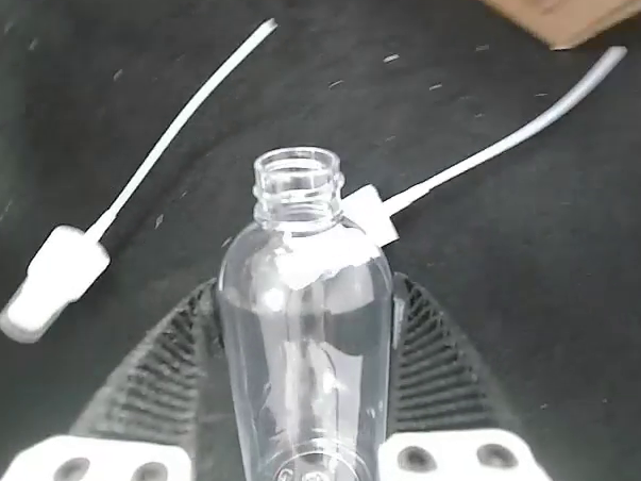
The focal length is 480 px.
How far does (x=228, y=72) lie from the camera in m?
0.188

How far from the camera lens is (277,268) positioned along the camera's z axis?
4.45 inches

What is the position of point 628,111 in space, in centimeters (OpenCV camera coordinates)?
(12.0, -5.0, 19.0)

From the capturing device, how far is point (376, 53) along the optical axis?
0.188 metres

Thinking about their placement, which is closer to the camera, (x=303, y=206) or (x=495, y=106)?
(x=303, y=206)

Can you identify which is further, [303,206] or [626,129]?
[626,129]

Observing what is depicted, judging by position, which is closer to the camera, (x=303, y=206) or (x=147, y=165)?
(x=303, y=206)

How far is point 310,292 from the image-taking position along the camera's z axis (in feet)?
0.361

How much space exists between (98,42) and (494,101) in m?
0.156

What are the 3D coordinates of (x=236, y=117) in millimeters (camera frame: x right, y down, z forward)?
(-33, -48, 189)

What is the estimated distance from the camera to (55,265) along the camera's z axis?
17.9 centimetres

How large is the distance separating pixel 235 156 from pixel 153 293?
0.209ft

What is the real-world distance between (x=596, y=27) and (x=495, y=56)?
0.119 feet

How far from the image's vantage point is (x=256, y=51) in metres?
0.187

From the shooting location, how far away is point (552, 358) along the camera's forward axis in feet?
0.640

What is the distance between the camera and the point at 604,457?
198 millimetres

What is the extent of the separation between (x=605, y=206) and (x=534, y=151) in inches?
1.39

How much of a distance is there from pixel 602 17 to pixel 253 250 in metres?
0.132

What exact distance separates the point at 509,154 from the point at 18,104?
194 mm

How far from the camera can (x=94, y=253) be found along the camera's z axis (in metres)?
0.183

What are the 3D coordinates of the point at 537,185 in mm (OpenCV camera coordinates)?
(85, -21, 191)
